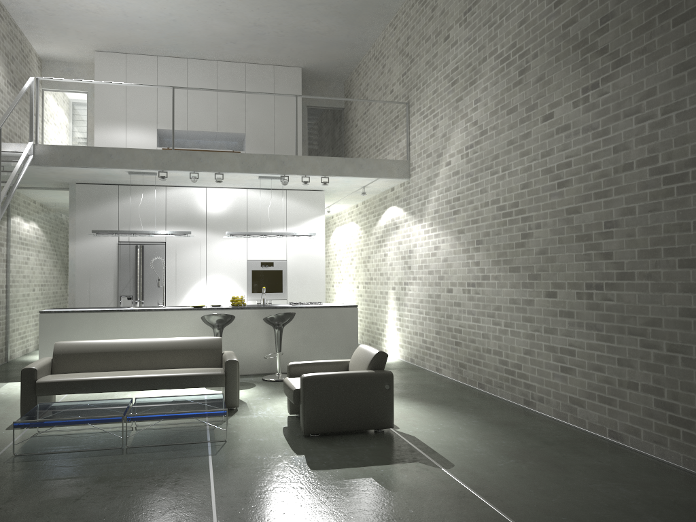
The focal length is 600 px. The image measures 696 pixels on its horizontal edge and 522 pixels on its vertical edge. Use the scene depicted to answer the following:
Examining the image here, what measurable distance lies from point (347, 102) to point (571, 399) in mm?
9846

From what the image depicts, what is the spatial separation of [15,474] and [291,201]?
7162mm

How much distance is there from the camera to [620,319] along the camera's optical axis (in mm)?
4928

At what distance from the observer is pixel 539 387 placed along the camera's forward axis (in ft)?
20.0

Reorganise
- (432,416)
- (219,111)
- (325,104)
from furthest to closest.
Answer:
(325,104), (219,111), (432,416)

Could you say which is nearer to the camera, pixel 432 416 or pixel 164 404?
pixel 164 404

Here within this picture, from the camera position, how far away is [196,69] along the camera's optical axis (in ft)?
41.3

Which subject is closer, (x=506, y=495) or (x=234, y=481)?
(x=506, y=495)

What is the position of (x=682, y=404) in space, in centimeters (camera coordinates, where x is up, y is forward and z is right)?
(-103, 431, 239)

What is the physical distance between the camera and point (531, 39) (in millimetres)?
6254

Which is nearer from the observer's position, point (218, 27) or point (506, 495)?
point (506, 495)

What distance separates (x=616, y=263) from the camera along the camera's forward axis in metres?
4.99

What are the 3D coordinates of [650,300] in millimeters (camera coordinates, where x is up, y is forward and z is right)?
(-304, 4612, 2312)

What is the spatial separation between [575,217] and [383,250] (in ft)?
19.1

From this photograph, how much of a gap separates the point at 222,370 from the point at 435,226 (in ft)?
12.7

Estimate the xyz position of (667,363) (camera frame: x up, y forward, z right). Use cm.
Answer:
(-75, 444, 235)

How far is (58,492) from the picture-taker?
391cm

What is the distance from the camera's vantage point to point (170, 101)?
12.4 meters

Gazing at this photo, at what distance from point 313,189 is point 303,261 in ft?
4.30

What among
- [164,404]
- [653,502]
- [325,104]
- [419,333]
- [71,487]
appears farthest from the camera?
[325,104]

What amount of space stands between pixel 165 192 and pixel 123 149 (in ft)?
5.36

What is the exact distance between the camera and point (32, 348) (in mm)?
10315

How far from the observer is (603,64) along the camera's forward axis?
514cm
